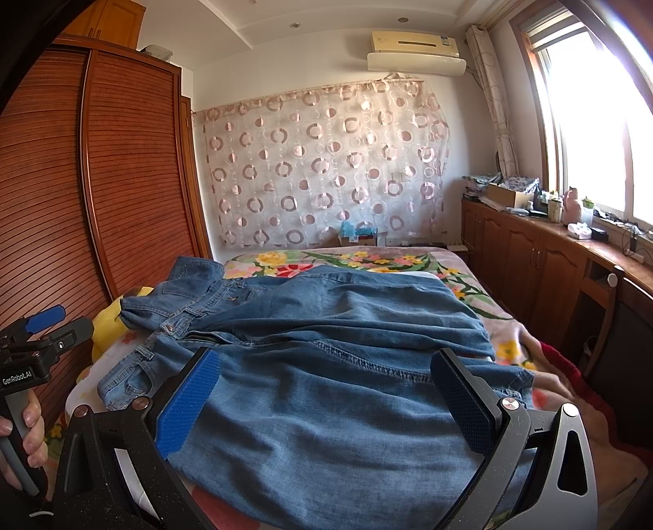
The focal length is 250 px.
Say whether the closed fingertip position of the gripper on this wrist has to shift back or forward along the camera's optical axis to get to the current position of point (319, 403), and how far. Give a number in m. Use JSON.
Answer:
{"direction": "forward", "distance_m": 0.065}

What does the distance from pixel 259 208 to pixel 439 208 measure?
61.90 inches

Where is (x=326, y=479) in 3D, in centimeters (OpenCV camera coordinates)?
(0.2, 13.3, 13.2)

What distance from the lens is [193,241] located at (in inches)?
53.48

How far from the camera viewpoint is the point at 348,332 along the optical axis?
0.25 m

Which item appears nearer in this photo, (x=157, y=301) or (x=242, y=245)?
(x=157, y=301)

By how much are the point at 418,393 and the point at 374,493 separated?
9.8 cm

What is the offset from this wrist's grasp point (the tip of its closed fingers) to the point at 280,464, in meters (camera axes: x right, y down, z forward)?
(-0.031, 0.091, 0.011)

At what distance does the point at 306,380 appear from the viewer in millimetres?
212

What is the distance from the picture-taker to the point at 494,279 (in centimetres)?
152.0

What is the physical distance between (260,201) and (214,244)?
0.65 metres

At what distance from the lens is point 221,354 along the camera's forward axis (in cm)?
26.0

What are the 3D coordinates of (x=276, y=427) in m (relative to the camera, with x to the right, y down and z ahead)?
(-0.036, 0.112, 0.169)

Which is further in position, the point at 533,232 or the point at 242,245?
the point at 242,245

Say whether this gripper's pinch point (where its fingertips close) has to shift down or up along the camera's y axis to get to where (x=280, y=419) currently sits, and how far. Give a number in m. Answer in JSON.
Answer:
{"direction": "down", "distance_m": 0.072}

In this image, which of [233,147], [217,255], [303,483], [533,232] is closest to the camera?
[303,483]

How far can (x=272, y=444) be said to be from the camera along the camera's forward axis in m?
0.15

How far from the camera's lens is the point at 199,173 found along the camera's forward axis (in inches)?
79.48

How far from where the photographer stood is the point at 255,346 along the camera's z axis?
262mm

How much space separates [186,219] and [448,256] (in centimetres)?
149.3

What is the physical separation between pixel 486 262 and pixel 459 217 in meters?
0.53

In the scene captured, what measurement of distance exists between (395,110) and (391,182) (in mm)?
646

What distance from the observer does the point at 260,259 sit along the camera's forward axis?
4.610ft

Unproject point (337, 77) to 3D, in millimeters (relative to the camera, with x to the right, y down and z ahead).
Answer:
(114, -1735, 1619)

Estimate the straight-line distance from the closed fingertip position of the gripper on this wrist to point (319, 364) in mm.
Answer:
102

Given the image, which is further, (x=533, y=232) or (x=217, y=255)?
(x=217, y=255)

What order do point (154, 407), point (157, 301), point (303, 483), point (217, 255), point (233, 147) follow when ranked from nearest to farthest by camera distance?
point (154, 407)
point (303, 483)
point (157, 301)
point (233, 147)
point (217, 255)
